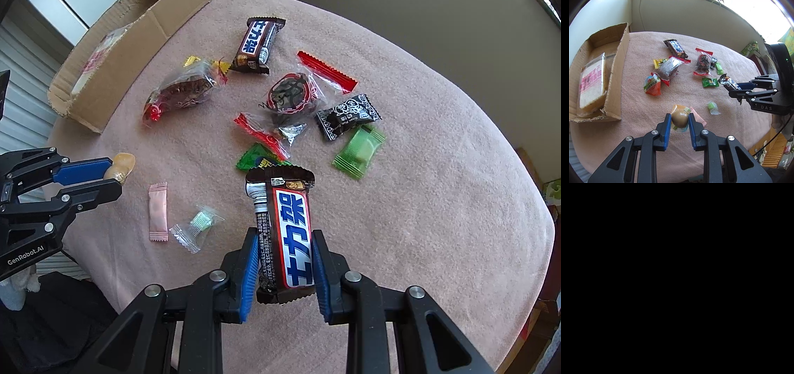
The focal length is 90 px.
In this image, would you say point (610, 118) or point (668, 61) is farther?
point (668, 61)

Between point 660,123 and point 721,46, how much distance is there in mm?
364

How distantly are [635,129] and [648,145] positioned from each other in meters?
0.092

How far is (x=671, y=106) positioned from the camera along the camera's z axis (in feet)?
0.529

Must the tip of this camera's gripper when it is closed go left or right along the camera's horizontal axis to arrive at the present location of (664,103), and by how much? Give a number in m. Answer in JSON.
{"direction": "left", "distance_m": 0.028}

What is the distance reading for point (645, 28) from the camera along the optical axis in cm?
49.9

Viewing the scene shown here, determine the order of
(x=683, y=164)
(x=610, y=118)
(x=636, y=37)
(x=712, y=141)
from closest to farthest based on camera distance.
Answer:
(x=712, y=141)
(x=610, y=118)
(x=683, y=164)
(x=636, y=37)

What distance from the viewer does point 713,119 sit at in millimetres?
173

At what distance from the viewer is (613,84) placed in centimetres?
10.2

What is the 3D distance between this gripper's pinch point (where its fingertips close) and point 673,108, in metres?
0.015

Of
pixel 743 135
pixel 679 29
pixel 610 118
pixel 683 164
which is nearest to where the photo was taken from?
pixel 610 118

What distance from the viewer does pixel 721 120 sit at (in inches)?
6.92

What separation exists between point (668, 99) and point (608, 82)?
0.130 meters

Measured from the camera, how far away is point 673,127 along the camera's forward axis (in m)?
0.123

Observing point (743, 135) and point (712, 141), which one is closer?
point (712, 141)

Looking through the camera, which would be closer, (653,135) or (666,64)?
(653,135)

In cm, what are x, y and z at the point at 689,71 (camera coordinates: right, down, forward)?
(2.4, -5.4, 20.5)

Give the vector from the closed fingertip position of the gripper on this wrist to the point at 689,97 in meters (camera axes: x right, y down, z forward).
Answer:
(0.020, -0.027, 0.049)

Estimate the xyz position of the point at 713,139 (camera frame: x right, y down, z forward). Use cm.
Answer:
(3.1, 4.1, 6.5)

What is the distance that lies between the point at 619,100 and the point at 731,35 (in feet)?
3.086

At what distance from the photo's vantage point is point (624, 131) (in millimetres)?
122

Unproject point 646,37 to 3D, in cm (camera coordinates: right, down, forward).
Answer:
(-10.6, -17.7, 21.6)

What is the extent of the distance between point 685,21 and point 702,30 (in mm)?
169

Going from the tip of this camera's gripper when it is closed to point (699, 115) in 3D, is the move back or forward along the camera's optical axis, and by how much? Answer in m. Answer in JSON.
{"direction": "forward", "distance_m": 0.037}

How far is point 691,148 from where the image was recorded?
5.50 inches

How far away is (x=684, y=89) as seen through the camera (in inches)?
7.20

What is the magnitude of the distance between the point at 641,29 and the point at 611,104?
0.709 m
